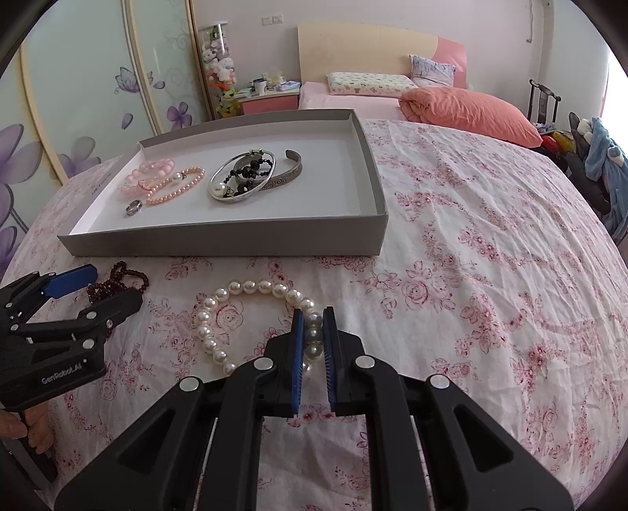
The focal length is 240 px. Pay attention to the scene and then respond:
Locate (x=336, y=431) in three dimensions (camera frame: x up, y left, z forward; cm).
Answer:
(-8.1, -1.1, 9.0)

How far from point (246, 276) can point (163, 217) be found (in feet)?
0.392

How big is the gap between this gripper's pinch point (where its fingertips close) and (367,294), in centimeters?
3.4

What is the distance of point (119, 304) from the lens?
0.372 feet

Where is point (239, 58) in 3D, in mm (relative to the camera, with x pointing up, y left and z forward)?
(1667, 627, 1485)

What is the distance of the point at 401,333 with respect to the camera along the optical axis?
0.120 metres

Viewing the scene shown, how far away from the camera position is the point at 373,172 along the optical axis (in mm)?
166

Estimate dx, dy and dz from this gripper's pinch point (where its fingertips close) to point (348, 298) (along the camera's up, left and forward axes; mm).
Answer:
(12, -19, 7)

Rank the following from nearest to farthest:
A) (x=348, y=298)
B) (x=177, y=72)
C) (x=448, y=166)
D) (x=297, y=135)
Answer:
(x=348, y=298) < (x=448, y=166) < (x=297, y=135) < (x=177, y=72)

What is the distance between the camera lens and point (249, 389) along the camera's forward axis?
0.210ft

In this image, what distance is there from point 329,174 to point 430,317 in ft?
0.498

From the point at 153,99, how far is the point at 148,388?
1682 millimetres

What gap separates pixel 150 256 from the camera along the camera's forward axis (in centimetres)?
16.5

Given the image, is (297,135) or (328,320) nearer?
(328,320)

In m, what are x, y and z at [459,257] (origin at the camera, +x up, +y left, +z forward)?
(-0.002, -0.102, 0.148)

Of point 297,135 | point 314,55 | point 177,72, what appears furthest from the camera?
point 314,55

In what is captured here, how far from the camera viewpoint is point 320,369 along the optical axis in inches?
4.38

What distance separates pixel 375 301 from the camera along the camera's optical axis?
13.4 centimetres

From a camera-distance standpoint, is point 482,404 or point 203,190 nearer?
point 482,404

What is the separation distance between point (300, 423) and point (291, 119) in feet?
0.997

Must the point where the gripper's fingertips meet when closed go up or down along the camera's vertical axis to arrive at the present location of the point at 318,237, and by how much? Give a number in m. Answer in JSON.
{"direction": "up", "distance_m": 0.047}

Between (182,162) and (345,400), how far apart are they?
1.014 ft

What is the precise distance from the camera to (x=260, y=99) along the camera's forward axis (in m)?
1.528

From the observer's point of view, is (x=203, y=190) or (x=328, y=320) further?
(x=203, y=190)

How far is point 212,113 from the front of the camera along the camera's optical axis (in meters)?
1.850

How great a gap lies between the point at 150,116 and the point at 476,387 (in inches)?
68.95

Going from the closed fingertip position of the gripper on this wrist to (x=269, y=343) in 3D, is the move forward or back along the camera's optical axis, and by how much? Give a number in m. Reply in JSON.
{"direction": "back", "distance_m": 0.036}
